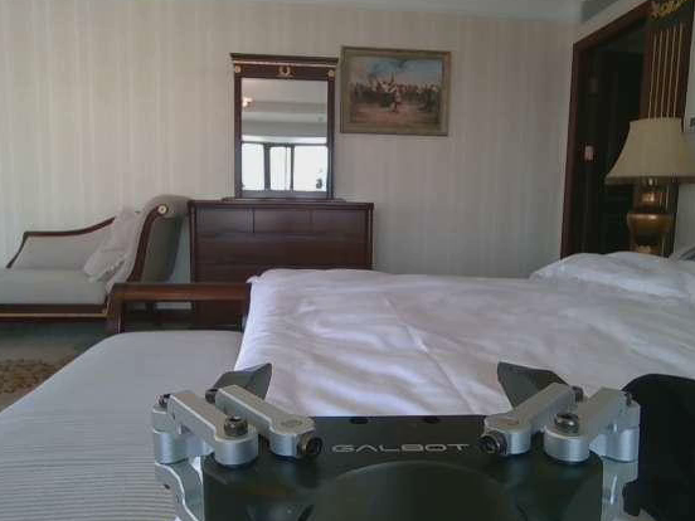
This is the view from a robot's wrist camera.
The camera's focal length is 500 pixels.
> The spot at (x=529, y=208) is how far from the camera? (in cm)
I'd say 377.8 cm.
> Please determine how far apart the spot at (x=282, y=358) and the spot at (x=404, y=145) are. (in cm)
It's about 307.7 cm.
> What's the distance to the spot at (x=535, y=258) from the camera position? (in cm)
It's about 382.4 cm away.
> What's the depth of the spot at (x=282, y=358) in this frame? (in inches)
Approximately 30.6 in.
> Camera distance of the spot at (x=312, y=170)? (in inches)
Around 139.9 in.
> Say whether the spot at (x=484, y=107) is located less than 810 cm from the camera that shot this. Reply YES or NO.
YES
